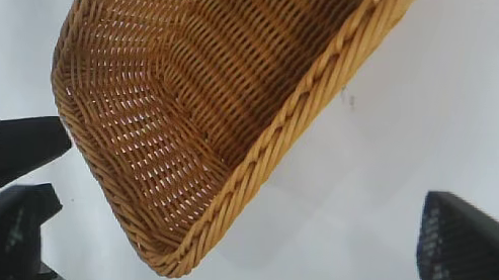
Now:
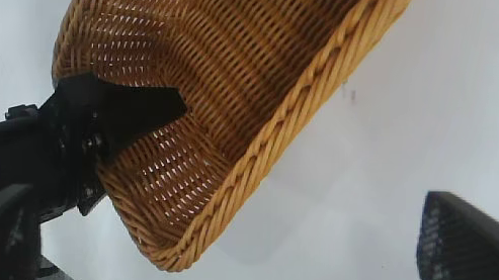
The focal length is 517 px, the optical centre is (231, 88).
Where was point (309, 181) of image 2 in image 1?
[307, 186]
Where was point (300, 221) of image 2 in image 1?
[298, 227]
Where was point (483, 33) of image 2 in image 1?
[480, 40]
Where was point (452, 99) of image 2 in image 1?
[450, 105]
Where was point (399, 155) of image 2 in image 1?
[397, 160]
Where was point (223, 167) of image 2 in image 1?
[222, 172]
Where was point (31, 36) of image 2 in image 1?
[31, 41]
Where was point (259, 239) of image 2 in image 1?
[258, 244]
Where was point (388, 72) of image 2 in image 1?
[386, 78]
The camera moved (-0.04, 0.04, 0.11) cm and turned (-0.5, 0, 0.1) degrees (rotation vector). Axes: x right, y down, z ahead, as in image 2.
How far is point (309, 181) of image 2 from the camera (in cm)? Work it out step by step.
In image 1: (307, 186)
Lens distortion: small
Corrected for the turn = (307, 186) rotated by (0.5, 0, -0.1) degrees = (307, 181)
Parallax in x = 307 - 309 = -2 px, too small to triangulate
Depth by eye ≈ 32.3 cm
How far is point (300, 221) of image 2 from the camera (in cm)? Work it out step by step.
In image 1: (298, 227)
Lens distortion: small
Corrected for the turn = (298, 227) rotated by (0.5, 0, -0.1) degrees = (298, 222)
Parallax in x = 298 - 300 = -2 px, too small to triangulate
Depth by eye ≈ 32.9 cm
